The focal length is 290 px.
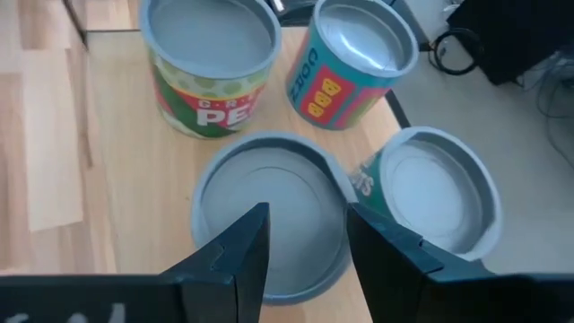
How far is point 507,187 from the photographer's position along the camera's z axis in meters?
1.652

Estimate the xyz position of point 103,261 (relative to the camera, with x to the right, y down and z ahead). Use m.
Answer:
(-0.164, 0.089, 0.262)

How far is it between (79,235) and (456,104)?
80.22 inches

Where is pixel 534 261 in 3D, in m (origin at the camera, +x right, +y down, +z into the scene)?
(1.295, 0.513, 1.503)

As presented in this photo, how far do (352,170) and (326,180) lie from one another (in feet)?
0.256

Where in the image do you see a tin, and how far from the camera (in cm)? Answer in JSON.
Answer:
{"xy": [301, 208], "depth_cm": 11.5}

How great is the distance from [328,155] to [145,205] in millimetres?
98

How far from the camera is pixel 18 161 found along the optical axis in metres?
0.275

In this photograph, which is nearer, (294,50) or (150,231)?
(150,231)

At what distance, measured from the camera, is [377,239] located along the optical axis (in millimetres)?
79

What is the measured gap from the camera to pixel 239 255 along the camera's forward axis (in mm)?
67

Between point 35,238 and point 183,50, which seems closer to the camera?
point 183,50

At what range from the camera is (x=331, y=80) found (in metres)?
0.163

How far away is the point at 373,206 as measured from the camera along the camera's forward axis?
0.436 ft

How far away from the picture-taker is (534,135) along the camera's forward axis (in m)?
1.898

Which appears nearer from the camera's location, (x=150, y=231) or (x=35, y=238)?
(x=150, y=231)

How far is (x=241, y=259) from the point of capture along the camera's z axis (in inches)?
2.56

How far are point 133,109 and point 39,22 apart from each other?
0.966ft
